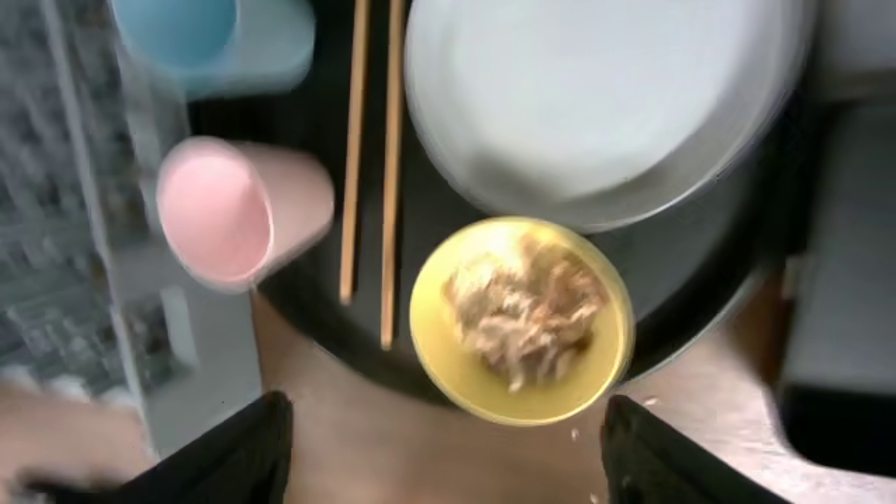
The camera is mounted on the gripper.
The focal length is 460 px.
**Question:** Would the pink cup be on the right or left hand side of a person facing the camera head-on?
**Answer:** right

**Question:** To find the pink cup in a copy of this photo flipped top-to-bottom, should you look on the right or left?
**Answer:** left

